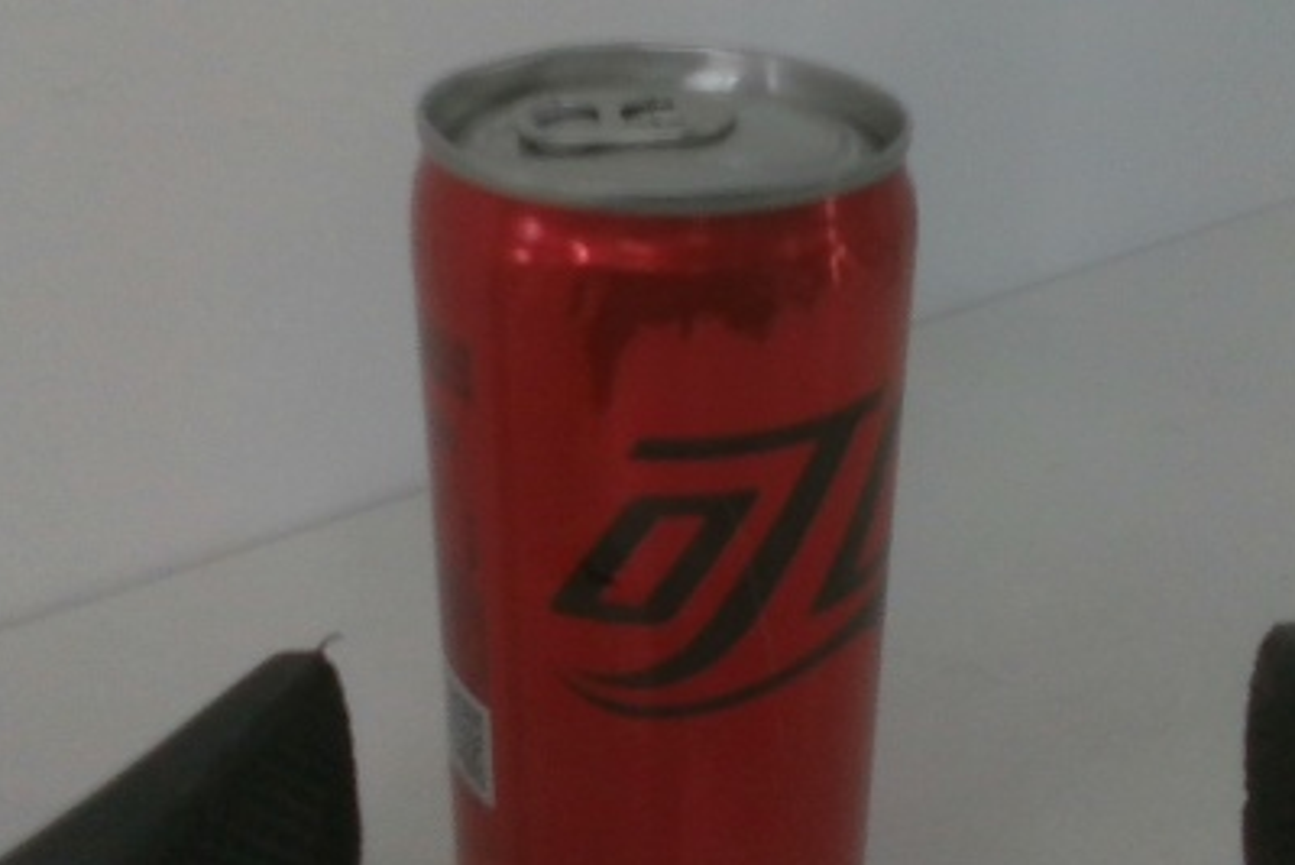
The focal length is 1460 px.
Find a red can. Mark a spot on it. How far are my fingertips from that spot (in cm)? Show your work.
Where the fingertips would meet: at (807, 733), depth ~ 11.9 cm
Red can: at (668, 208), depth ~ 13.5 cm
Forward = object depth - fingertip depth = 13.5 - 11.9 = 1.6 cm
Right of the fingertips ~ -1.2 cm
Down from the fingertips ~ -4.4 cm
Total distance = sqrt(forward**2 + right**2 + down**2) = sqrt(1.6**2 + (-1.2)**2 + (-4.4)**2) = 4.8 cm
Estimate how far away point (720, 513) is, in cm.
14.7
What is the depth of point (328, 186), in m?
0.326
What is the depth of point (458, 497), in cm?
15.6
